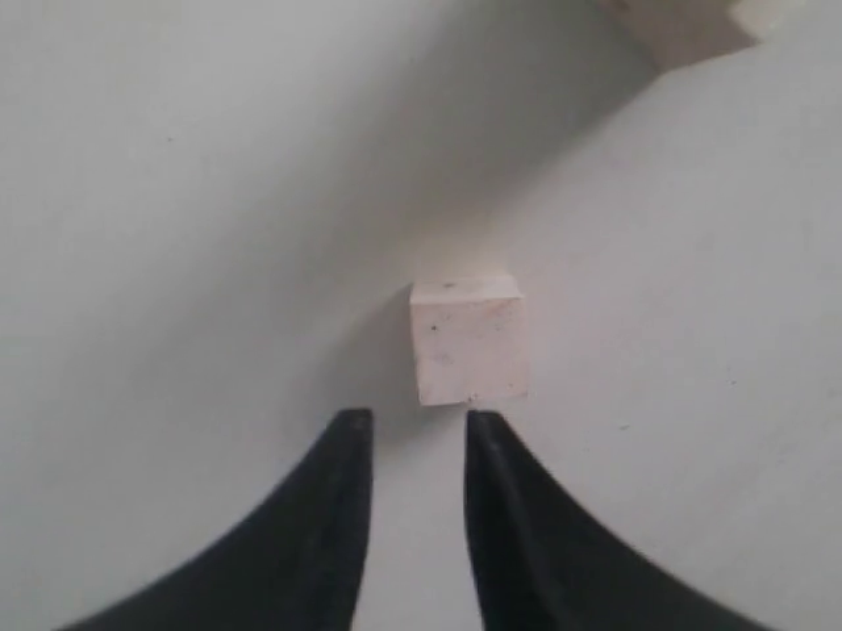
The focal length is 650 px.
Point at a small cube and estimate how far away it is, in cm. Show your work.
Position in the image: (470, 339)
Opposite edges: (464, 279), (474, 401)
Span in pixels = √((474 − 464)² + (401 − 279)²) = 122 px
Physical span ≈ 4.7 cm
Depth = focal length × physical span ÷ span in pixels = 650 × 4.7 ÷ 122 = 25.0 cm
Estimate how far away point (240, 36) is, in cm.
24.7
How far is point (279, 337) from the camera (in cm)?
27.2
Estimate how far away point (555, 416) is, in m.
0.274
